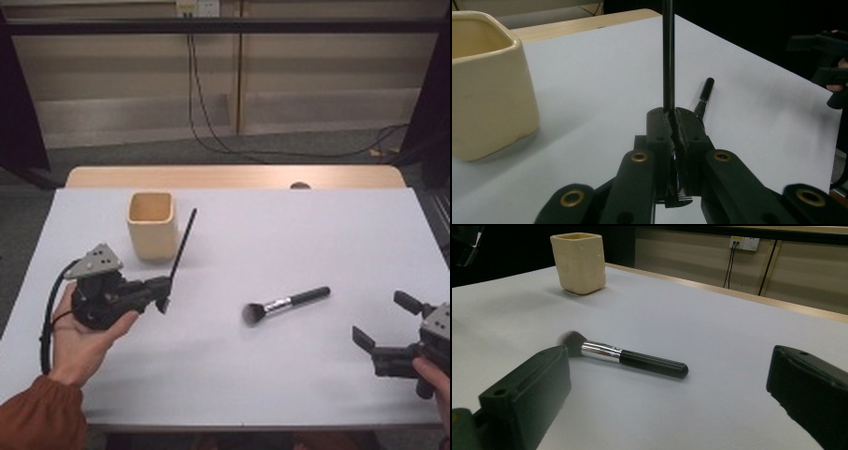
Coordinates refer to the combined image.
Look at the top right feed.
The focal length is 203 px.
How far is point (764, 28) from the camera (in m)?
0.850
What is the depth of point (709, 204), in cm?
7.2
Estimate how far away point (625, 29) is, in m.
0.480
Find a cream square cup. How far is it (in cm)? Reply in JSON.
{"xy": [484, 88], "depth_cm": 15.8}
